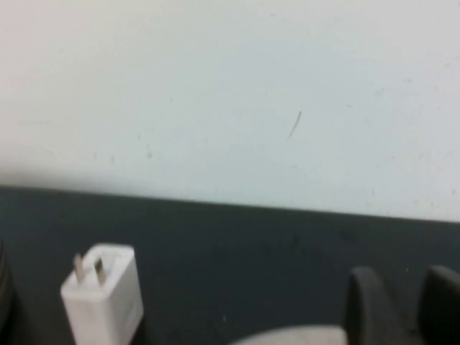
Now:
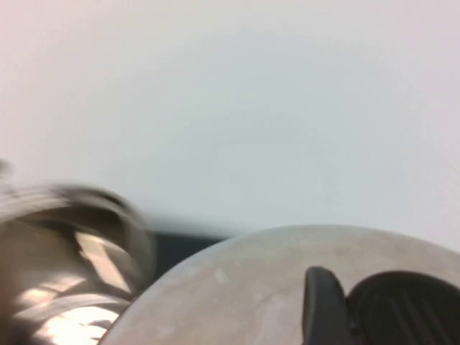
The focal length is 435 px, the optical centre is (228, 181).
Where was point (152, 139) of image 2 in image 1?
[14, 48]
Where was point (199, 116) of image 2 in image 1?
[72, 17]
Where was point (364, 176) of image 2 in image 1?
[259, 99]
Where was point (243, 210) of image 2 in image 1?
[125, 145]
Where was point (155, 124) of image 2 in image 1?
[17, 28]
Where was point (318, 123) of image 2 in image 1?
[211, 30]
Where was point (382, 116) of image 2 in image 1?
[280, 23]
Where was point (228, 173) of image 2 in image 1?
[108, 95]
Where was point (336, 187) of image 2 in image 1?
[229, 113]
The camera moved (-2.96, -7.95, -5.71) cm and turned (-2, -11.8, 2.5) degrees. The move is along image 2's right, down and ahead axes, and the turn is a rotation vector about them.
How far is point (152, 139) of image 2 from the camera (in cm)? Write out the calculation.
Same point in image 1: (14, 48)
Lens distortion: small
Corrected for the turn = (14, 48) rotated by (2, 11.8, -2.5) degrees = (109, 49)
Disparity in y = 49 - 139 = -90 px
Pixels from centre = 49 - 181 = -132 px
Depth = (focal length * move down - pixels from centre * move ahead) / disparity = (435 * (-7.95) - (-132) * (-5.71)) / (-90) = (-3458.25 - 753.72) / (-90) = -4211.97 / (-90) = 46.8 cm
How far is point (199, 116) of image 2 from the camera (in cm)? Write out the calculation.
Same point in image 1: (72, 17)
Lens distortion: small
Corrected for the turn = (72, 17) rotated by (2, 11.8, -2.5) degrees = (159, 13)
Disparity in y = 13 - 116 = -103 px
Pixels from centre = 13 - 181 = -168 px
Depth = (focal length * move down - pixels from centre * move ahead) / disparity = (435 * (-7.95) - (-168) * (-5.71)) / (-103) = (-3458.25 - 959.28) / (-103) = -4417.53 / (-103) = 42.9 cm
